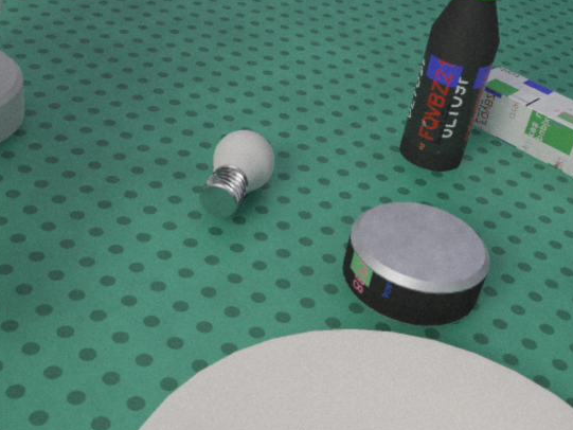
the bottle at x=454, y=72 camera distance - 57.7 centimetres
viewer distance to the can at x=415, y=264 - 47.0 centimetres
lens-to-surface at x=200, y=178 distance - 57.1 centimetres
distance camera to the bulb at x=236, y=172 - 52.6 centimetres
true distance the surface at x=308, y=184 to the bulb at x=236, y=172 - 7.6 centimetres
viewer distance to the surface at x=551, y=400 - 42.1 centimetres
depth order the surface at x=509, y=372 vs the surface at x=308, y=184 - farther - The surface at x=308, y=184
depth of the surface at x=249, y=363 - 41.2 centimetres
